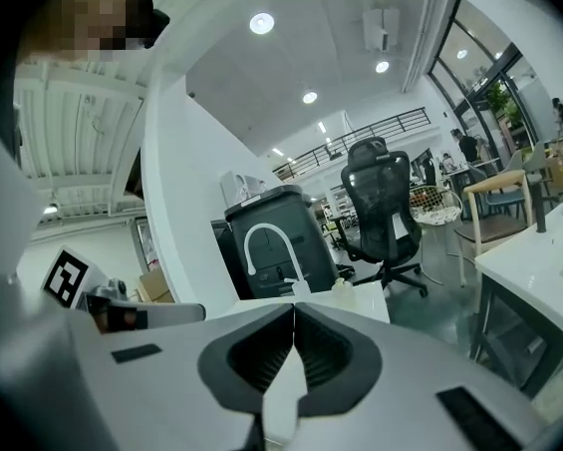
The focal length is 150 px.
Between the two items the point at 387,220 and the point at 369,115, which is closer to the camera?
the point at 387,220

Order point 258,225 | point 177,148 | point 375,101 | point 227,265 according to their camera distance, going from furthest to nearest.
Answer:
point 375,101
point 227,265
point 177,148
point 258,225

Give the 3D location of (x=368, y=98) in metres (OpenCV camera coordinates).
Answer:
(3.209, -4.958, 4.252)

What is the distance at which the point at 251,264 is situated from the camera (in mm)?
589

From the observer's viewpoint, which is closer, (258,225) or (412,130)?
(258,225)

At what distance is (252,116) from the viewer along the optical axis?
482.8cm

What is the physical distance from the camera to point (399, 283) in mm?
1043

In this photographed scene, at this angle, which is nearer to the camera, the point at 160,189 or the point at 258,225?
the point at 258,225

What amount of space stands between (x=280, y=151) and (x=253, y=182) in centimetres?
418.0

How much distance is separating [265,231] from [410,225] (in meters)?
0.958

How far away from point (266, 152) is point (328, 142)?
8.632ft

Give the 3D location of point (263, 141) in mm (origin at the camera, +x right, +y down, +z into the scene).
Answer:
(-781, -3485, 5816)

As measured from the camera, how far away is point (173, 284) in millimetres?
709

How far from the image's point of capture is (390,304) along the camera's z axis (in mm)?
875

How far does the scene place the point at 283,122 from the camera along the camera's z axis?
205.87 inches

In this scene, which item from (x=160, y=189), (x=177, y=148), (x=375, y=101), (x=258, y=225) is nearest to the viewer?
(x=258, y=225)

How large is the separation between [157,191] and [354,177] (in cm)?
107.1

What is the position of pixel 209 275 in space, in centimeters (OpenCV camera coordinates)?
(-36.9, 25.3, 71.5)

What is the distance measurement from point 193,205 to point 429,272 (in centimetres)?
186.5

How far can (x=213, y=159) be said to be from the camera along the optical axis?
7.515ft

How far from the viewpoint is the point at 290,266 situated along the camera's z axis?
0.860 meters

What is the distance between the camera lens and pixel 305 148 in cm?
584.0

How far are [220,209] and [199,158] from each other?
0.849 metres
